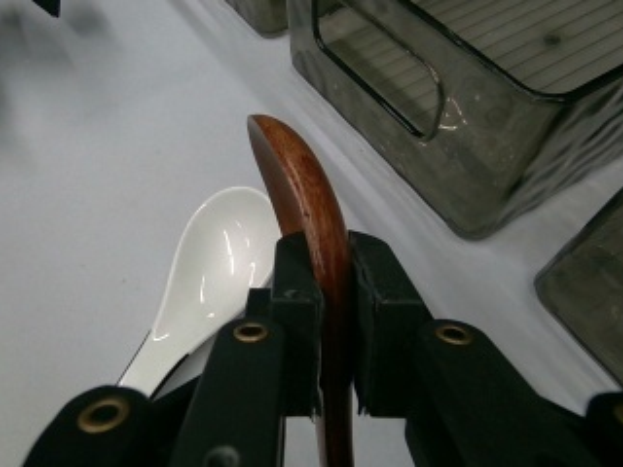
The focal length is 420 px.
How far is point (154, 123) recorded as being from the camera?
22.6cm

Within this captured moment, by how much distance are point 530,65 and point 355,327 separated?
0.703 feet

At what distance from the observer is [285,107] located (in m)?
0.23

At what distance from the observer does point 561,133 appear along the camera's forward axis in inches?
5.09

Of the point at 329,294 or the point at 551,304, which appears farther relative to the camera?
the point at 551,304

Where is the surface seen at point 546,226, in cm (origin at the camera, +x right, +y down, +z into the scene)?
(9.7, -0.3, 18.1)

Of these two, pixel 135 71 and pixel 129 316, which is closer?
pixel 129 316

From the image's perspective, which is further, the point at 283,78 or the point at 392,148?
the point at 283,78

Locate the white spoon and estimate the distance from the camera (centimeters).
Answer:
[219,255], 16.2 centimeters

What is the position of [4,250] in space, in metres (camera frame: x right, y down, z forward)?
(-0.143, 0.008, 0.188)

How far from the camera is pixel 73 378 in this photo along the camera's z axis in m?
0.15

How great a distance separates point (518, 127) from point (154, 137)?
0.17 m

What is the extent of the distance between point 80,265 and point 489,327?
6.71 inches

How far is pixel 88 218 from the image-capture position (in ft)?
0.64

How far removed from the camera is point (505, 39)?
24.6 cm

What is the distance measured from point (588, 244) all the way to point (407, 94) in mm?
124

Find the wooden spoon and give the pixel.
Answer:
(296, 191)

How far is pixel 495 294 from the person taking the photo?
0.17 metres

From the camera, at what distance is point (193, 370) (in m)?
0.16
